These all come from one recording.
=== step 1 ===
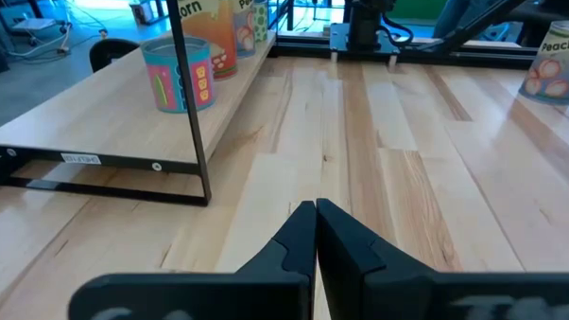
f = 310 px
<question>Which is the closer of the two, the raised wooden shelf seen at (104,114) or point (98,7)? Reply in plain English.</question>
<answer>The nearer to the camera, of the raised wooden shelf seen at (104,114) and point (98,7), is the raised wooden shelf seen at (104,114).</answer>
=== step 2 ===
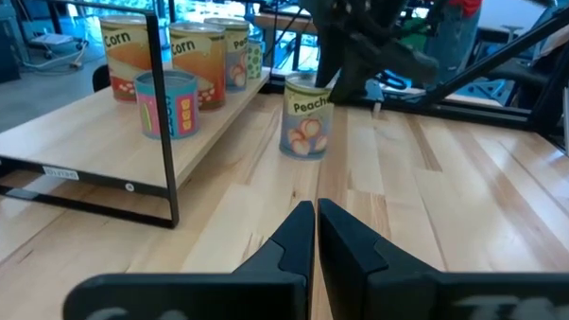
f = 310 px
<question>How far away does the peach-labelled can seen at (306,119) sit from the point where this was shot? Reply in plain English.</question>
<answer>From the lens, the peach-labelled can seen at (306,119) is about 37.5 centimetres away.</answer>
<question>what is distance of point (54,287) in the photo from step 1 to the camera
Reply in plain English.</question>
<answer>From the lens, point (54,287) in the photo from step 1 is about 20.0 centimetres away.</answer>
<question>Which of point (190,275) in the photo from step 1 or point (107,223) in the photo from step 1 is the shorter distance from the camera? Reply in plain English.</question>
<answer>Comparing how far point (190,275) in the photo from step 1 and point (107,223) in the photo from step 1 are from the camera, the nearer is point (190,275) in the photo from step 1.</answer>
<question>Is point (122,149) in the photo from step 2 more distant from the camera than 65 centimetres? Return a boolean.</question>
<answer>false</answer>
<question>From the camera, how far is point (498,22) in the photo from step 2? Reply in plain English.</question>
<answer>Point (498,22) in the photo from step 2 appears at a camera distance of 342.0 centimetres.</answer>
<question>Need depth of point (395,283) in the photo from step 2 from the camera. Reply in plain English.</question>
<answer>Point (395,283) in the photo from step 2 sits 4.8 centimetres from the camera.</answer>
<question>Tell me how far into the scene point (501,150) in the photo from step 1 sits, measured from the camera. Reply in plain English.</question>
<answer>The camera's distance to point (501,150) in the photo from step 1 comes out to 33.7 centimetres.</answer>
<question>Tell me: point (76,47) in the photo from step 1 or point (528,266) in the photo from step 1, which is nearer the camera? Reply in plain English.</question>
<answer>In the comparison between point (76,47) in the photo from step 1 and point (528,266) in the photo from step 1, the closer to the camera is point (528,266) in the photo from step 1.</answer>
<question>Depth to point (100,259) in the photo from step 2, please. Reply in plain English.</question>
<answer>Point (100,259) in the photo from step 2 lies at roughly 23.9 centimetres from the camera.</answer>
